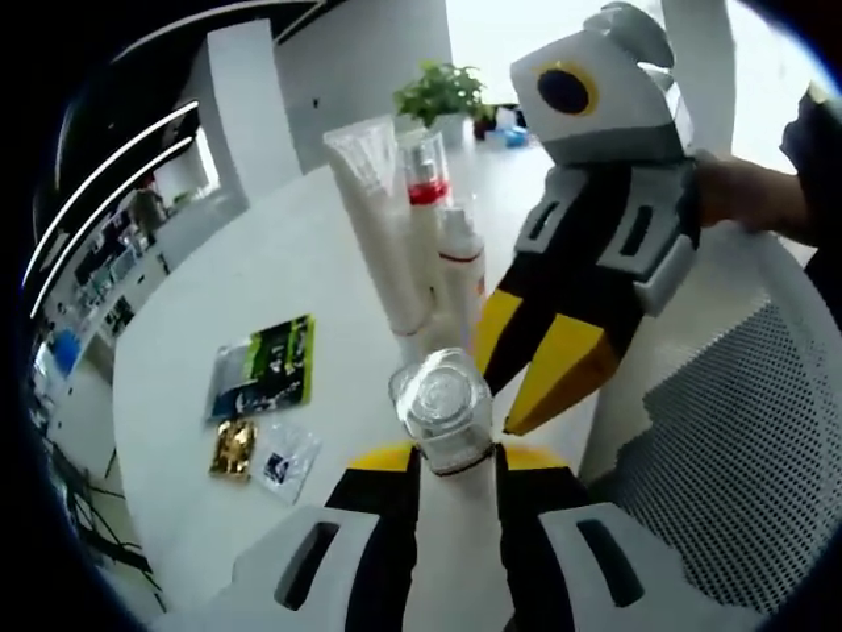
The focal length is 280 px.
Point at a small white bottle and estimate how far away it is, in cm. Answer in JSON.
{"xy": [461, 244], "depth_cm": 18.5}
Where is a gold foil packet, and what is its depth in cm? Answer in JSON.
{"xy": [234, 435], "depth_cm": 19.6}
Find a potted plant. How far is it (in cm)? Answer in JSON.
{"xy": [442, 98], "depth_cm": 75.5}
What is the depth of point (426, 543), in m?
0.137
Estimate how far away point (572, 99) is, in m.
0.078
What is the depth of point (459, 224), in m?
0.177
